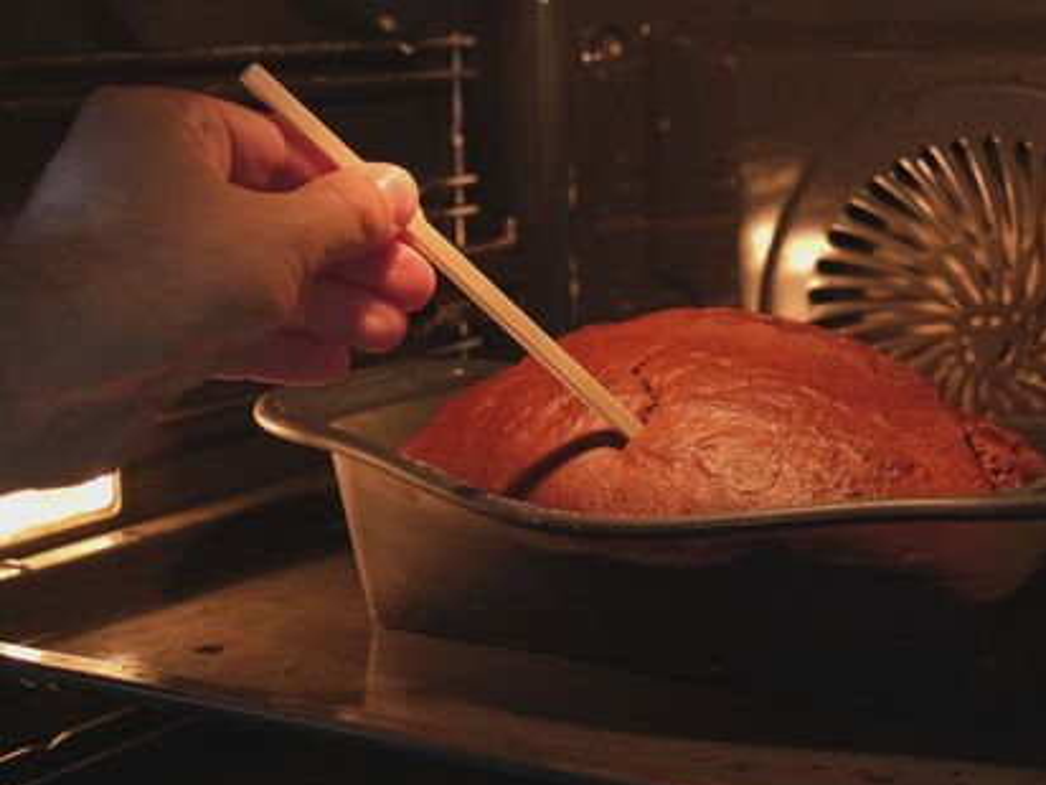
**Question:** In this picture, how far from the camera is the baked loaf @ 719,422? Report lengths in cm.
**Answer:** About 115.6 cm.

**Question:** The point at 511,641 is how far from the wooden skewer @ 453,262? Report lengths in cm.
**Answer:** About 13.6 cm.

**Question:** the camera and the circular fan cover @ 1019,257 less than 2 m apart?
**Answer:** Yes.

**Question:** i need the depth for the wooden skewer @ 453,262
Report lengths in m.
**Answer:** About 1.150 m.

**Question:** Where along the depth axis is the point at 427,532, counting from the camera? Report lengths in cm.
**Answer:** About 118.6 cm.

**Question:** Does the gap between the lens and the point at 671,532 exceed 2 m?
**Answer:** No.

